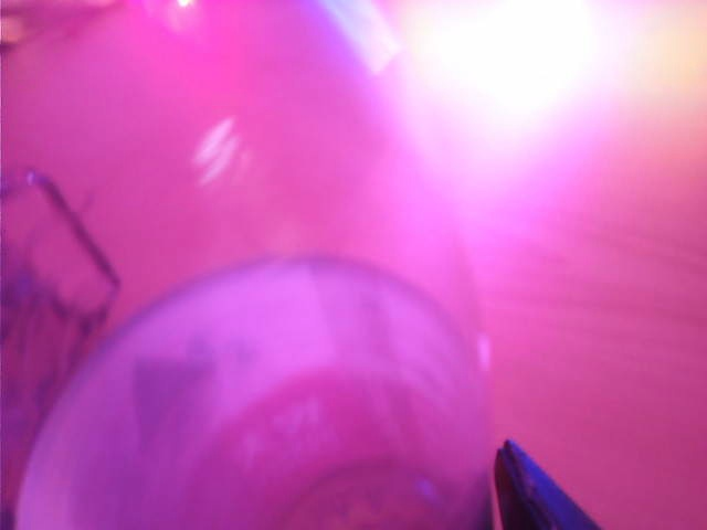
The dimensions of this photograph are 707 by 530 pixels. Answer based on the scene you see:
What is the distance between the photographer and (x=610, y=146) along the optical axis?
30.9 cm

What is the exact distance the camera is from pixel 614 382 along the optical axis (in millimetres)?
201

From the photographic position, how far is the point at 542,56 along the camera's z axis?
1.338 ft

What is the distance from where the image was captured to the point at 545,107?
354 millimetres

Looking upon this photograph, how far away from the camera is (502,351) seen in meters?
0.221

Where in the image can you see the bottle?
(275, 398)

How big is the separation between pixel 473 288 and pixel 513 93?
0.197 metres

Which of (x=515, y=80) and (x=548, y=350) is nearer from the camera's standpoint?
(x=548, y=350)

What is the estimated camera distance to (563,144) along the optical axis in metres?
0.319

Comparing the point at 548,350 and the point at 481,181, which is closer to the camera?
the point at 548,350

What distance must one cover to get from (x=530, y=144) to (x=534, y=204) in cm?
6.3

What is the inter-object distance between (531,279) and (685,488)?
0.349ft

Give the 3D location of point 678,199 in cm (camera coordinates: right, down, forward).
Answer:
(16.7, -3.4, 26.5)

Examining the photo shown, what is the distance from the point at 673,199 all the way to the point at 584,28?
23.5cm

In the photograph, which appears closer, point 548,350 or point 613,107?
point 548,350

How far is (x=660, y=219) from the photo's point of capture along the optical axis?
25.8 centimetres

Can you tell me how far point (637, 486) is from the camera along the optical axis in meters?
0.173

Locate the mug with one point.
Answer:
(45, 276)

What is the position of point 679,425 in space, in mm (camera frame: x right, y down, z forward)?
(117, 59, 184)
